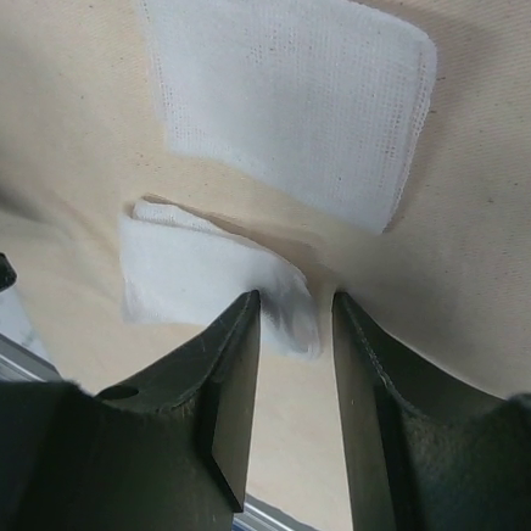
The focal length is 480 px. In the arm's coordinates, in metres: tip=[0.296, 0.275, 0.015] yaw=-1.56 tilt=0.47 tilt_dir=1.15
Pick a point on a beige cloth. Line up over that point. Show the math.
Beige cloth: pixel (524, 266)
Where the gripper would land: (298, 299)
Gap right in the image ≈ 0.057 m
Gap up in the image ≈ 0.035 m
Image right, in the arm's axes = (cos(yaw), sin(yaw)) = (cos(-1.56), sin(-1.56)) = (0.011, -1.000)
Image up, in the arm's axes = (-sin(yaw), cos(yaw)) = (1.000, 0.011)
Move = gap right × image right + gap up × image up = 0.057 × (0.011, -1.000) + 0.035 × (1.000, 0.011) = (0.036, -0.057) m
Target = tip + move = (0.296, 0.275) + (0.036, -0.057) = (0.332, 0.218) m
Length of the move = √(0.036² + (-0.057)²) = 0.067 m
Lined up before moving (within 0.02 m)? 0.067 ≥ 0.02, so no
